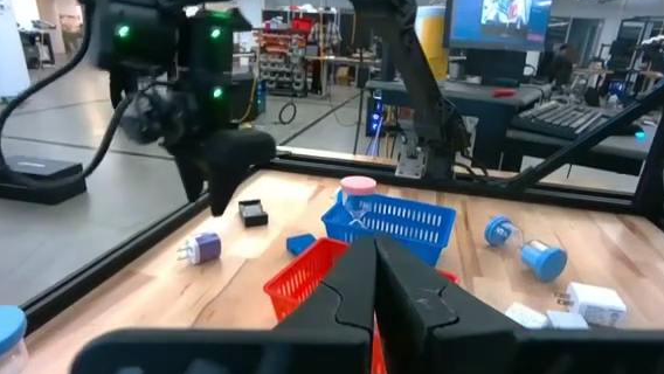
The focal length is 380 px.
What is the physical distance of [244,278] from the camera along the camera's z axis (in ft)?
1.442

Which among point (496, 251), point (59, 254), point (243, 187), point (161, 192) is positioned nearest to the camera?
point (496, 251)

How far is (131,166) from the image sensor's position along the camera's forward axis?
3213mm

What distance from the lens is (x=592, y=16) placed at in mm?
3918

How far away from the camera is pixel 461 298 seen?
67 mm

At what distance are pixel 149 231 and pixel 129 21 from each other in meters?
0.277

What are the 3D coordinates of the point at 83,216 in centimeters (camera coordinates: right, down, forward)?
(-153.9, 18.5, 235.7)

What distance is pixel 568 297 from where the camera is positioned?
1.364 ft

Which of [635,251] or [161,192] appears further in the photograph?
[161,192]

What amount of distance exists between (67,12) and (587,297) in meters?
6.421

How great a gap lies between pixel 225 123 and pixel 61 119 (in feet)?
16.663

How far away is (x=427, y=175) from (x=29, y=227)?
8.035 ft

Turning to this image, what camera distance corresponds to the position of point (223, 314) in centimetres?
38.1

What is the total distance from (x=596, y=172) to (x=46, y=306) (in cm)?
104.8

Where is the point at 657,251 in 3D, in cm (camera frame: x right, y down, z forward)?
(47.2, 9.4, 53.5)

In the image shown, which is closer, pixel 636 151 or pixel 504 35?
pixel 636 151

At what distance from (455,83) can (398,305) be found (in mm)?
1174

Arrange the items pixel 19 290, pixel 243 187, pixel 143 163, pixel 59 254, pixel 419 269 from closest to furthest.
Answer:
pixel 419 269 < pixel 243 187 < pixel 19 290 < pixel 59 254 < pixel 143 163

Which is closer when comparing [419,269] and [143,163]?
[419,269]

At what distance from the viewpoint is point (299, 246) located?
491mm

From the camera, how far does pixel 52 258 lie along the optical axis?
191.8cm

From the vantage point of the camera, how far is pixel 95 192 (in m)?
2.700

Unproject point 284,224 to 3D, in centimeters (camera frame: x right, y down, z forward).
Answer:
(-7.0, 5.7, 56.8)
